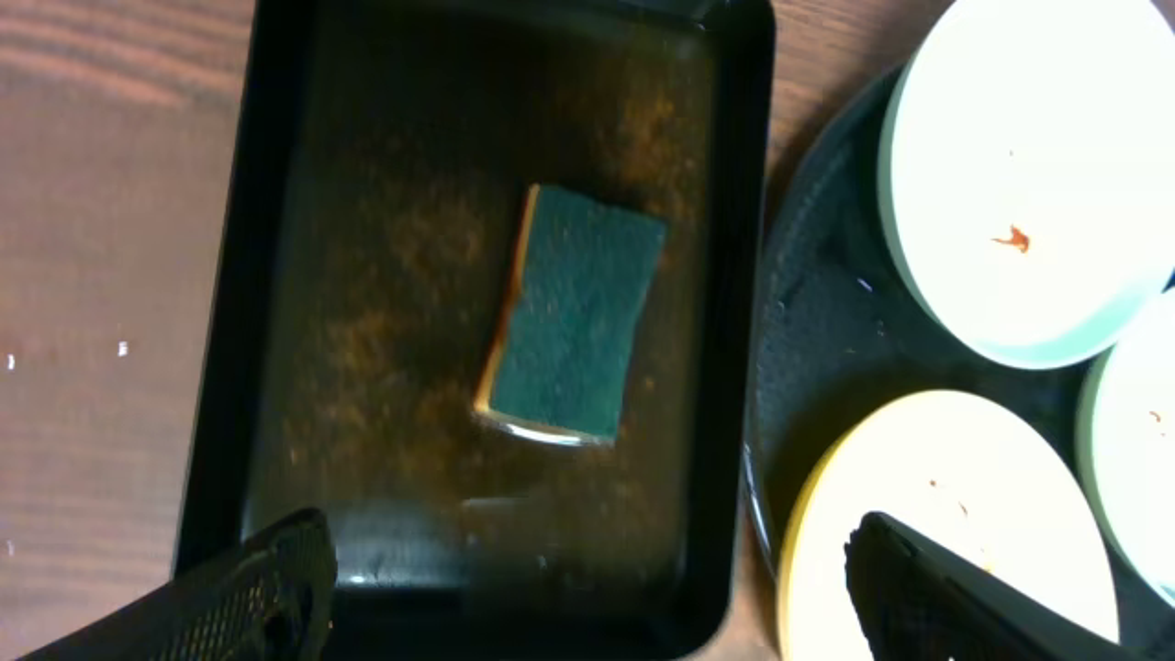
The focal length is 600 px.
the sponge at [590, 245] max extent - 9.1 centimeters
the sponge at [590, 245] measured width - 4.8 centimeters
